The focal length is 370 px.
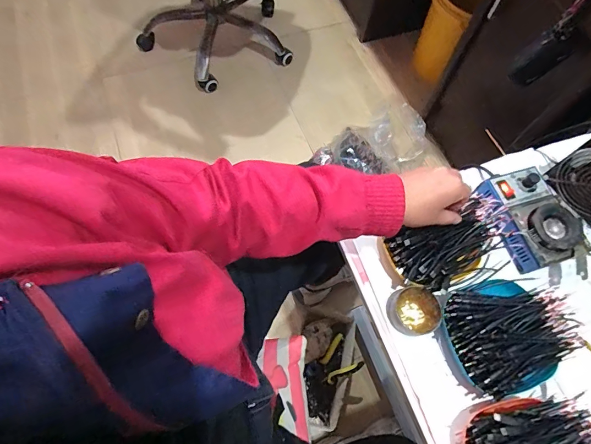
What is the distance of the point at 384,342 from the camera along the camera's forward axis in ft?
1.629

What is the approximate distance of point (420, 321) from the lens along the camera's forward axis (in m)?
0.503

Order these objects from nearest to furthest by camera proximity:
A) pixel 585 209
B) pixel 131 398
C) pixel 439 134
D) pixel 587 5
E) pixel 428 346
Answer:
pixel 131 398 → pixel 428 346 → pixel 585 209 → pixel 587 5 → pixel 439 134

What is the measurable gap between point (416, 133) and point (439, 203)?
683 mm

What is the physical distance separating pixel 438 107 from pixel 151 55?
1.036 metres

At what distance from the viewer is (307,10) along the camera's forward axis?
1.528 meters

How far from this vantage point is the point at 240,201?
1.290 feet

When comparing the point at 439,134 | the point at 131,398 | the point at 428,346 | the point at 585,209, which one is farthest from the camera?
the point at 439,134

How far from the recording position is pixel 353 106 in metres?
1.346

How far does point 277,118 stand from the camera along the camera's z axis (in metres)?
1.267

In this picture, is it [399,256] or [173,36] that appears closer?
[399,256]

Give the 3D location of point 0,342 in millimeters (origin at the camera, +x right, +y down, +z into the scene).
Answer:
(-139, 57, 173)

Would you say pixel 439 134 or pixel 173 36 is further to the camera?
pixel 173 36

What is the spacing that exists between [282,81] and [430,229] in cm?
99.7

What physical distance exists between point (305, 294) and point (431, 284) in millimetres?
523

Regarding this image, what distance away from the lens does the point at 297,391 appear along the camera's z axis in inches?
25.73

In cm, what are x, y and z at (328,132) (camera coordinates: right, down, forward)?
(12.3, -33.6, 138.1)

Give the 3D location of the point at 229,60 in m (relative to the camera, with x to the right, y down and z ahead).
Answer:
(-0.241, -0.586, 1.337)

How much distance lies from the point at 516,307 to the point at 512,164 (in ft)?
0.879

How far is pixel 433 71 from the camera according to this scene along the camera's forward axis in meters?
1.376

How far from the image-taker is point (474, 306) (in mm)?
465

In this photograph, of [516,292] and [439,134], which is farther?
[439,134]

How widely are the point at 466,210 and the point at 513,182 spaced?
0.344 feet
